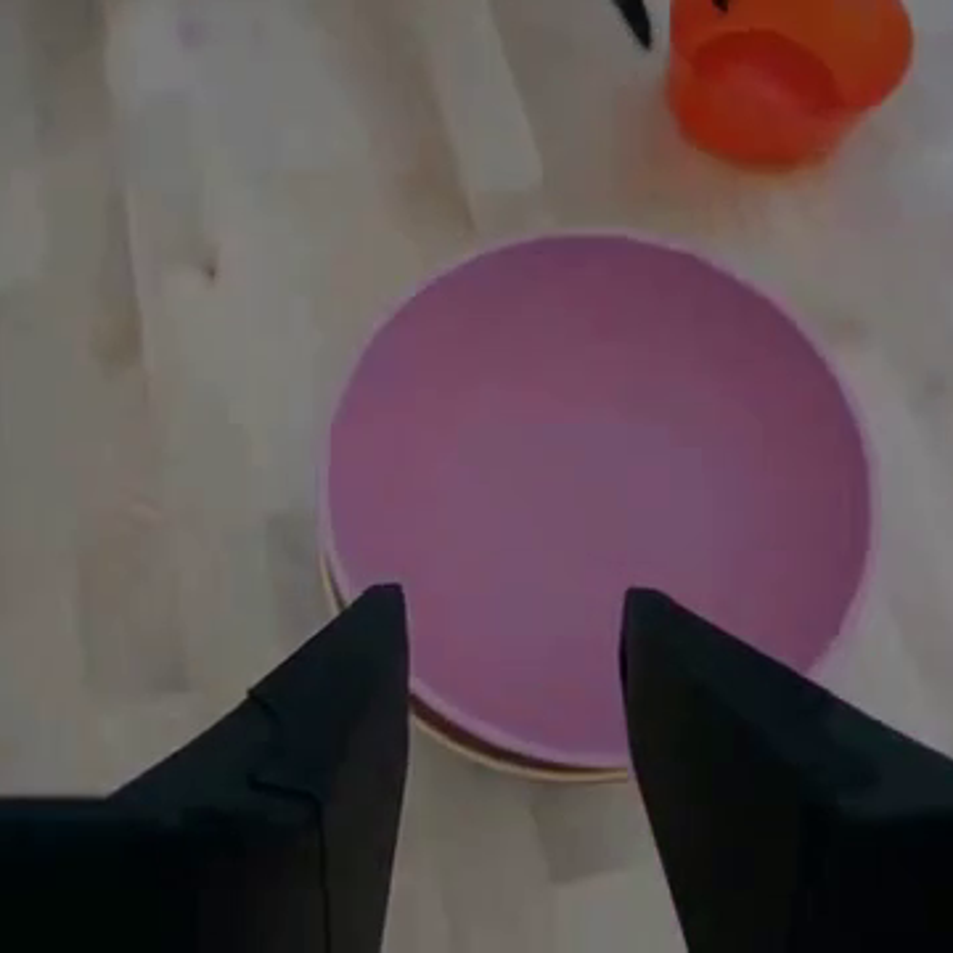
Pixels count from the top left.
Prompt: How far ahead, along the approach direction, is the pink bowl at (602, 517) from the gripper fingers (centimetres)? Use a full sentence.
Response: Along where the gripper points, the separation between its tips and the pink bowl at (602, 517) is 15.3 centimetres.

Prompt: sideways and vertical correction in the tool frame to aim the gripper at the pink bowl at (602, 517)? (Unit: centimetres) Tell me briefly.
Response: Move 4.5 centimetres to the right and 4.9 centimetres down.

